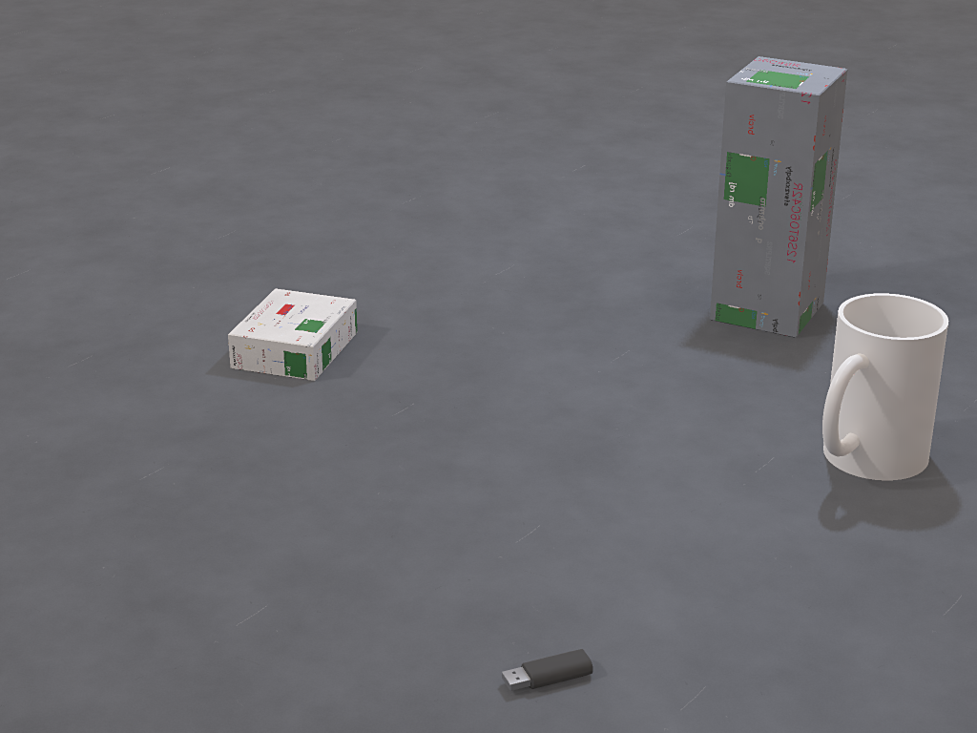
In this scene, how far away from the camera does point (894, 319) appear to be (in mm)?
1093

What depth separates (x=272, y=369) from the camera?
1.20 m

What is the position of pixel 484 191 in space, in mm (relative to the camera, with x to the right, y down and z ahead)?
(-4, -162, 1534)

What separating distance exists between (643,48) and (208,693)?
1246 millimetres

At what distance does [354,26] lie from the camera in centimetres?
203.1

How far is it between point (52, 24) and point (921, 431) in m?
1.35

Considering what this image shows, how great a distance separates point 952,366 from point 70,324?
0.67 meters

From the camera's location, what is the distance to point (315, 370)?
3.916 feet

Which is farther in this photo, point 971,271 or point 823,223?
point 971,271

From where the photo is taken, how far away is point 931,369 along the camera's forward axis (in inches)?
41.17

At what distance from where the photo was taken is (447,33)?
6.566 ft

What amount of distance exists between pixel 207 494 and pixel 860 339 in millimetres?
426

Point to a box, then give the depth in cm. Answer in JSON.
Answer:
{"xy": [293, 334], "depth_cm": 120.0}

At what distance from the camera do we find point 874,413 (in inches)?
41.52

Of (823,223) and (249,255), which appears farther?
(249,255)

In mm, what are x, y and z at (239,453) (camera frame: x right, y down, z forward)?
(-167, 58, 1104)

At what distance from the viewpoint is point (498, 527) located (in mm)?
1024

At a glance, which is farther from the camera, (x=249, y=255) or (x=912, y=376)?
(x=249, y=255)
